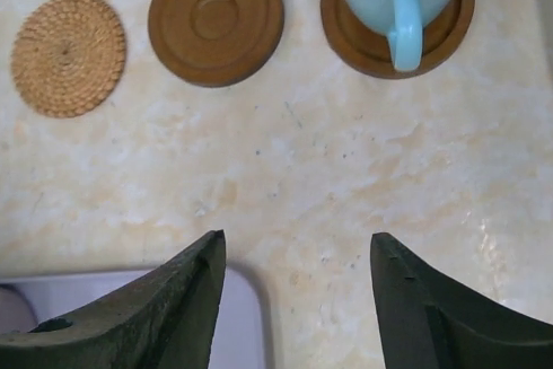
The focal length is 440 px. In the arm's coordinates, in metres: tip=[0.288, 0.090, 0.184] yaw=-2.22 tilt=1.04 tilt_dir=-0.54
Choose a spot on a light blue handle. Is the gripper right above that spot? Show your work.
Light blue handle: at (405, 35)
Where the gripper would land: (347, 241)
Error right in the image: about 0.040 m
Error up in the image: about 0.101 m
Image right, in the arm's axes = (cos(yaw), sin(yaw)) = (cos(-2.22), sin(-2.22)) = (-0.605, -0.797)
Image up, in the arm's axes = (-sin(yaw), cos(yaw)) = (0.797, -0.605)
Move = error right * image right + error up * image up = 0.040 * (-0.605, -0.797) + 0.101 * (0.797, -0.605) = (0.056, -0.093) m
Goal = tip + move = (0.288, 0.090) + (0.056, -0.093) = (0.344, -0.003) m
Length of the move = sqrt(0.056^2 + (-0.093)^2) = 0.109 m
Lined up (within 0.02 m)? 0.109 >= 0.02, so no
